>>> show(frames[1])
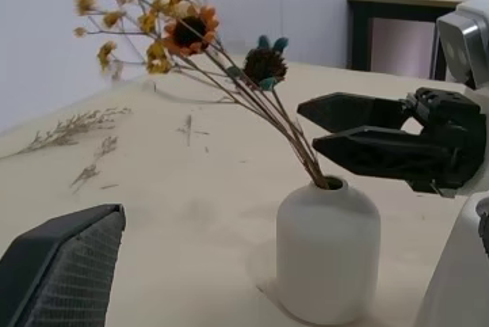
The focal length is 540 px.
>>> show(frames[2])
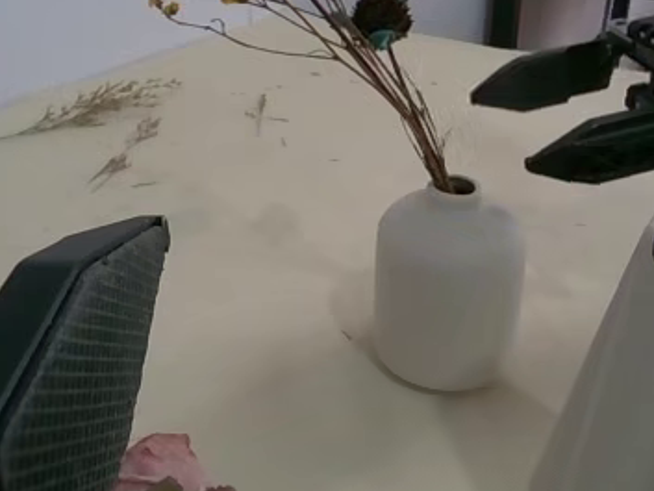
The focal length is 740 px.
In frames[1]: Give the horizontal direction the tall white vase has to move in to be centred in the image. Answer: left
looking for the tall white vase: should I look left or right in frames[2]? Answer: right
